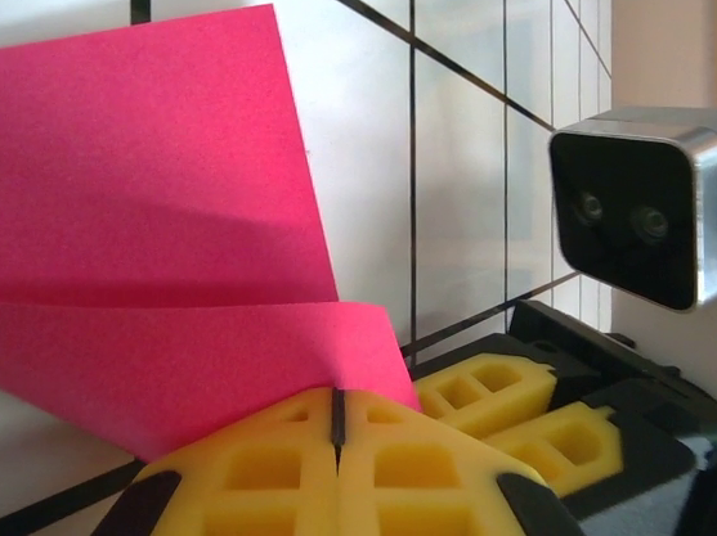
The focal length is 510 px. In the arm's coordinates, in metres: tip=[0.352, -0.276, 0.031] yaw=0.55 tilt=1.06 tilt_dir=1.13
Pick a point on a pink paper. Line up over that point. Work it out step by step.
Pink paper: pixel (151, 378)
Where the gripper would land: (253, 397)
Offset right in the picture ≈ -0.031 m
Offset up in the picture ≈ 0.011 m
Picture right, in the arm's axes = (cos(yaw), sin(yaw)) = (cos(0.55), sin(0.55)) = (0.853, 0.523)
Picture up, in the arm's axes = (-sin(yaw), cos(yaw)) = (-0.523, 0.853)
Move = offset right · picture right + offset up · picture up = -0.031 · (0.853, 0.523) + 0.011 · (-0.523, 0.853) = (-0.032, -0.007) m
New position = tip + move = (0.352, -0.276) + (-0.032, -0.007) = (0.320, -0.283) m
Distance to move = √((-0.032)² + (-0.007)²) = 0.033 m
Lined up to begin with (within 0.02 m)? 0.033 ≥ 0.02, so no
